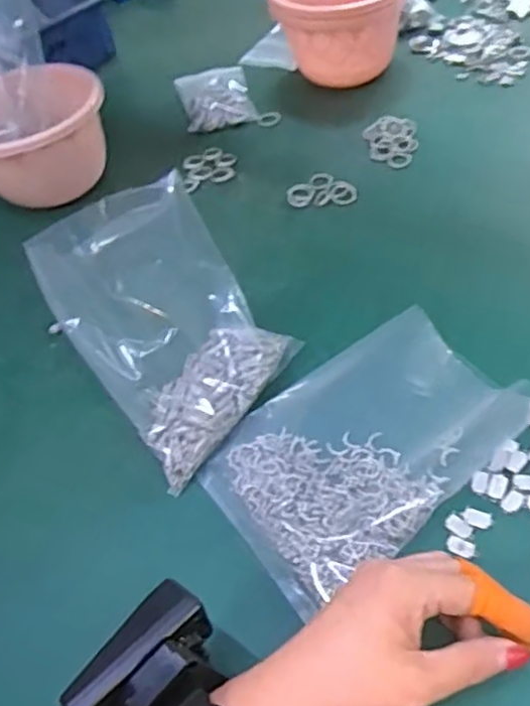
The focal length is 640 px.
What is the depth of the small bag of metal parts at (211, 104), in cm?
71.7
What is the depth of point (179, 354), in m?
0.391
